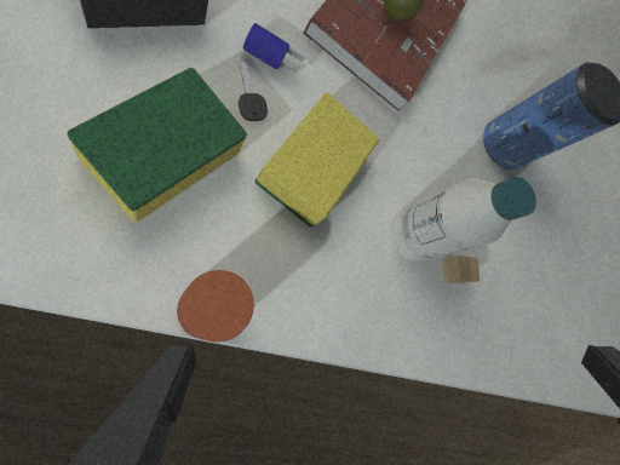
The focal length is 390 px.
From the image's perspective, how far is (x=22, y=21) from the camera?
31.0 cm

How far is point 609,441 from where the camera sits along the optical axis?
131.0 centimetres

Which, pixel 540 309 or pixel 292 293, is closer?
pixel 292 293

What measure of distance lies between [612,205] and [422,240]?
363mm

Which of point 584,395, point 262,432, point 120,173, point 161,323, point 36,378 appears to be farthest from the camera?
point 262,432

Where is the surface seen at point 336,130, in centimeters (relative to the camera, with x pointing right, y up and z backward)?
(2.4, 9.3, -35.3)

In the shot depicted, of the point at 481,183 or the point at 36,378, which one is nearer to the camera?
the point at 481,183

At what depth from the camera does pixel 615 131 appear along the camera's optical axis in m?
0.57

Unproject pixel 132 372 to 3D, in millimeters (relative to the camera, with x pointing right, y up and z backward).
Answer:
(-389, -307, -854)

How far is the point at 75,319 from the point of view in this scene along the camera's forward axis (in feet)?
2.75

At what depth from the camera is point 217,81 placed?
1.179 ft

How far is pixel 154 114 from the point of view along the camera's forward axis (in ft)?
0.96

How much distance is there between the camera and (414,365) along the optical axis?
14.46 inches

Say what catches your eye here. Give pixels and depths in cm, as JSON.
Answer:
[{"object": "cylinder", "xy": [216, 306], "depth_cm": 25.3}, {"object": "block", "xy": [460, 269], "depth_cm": 38.2}, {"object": "bottle", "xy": [460, 217], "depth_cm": 30.5}, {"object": "plug", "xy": [270, 49], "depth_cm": 36.1}, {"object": "sponge", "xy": [317, 161], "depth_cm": 33.9}, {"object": "can", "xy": [555, 116], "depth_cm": 38.3}]

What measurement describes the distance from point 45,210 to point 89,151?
2.34 inches

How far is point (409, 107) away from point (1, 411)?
0.92m

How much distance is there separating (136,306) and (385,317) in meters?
0.22

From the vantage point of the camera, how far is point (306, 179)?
1.086ft
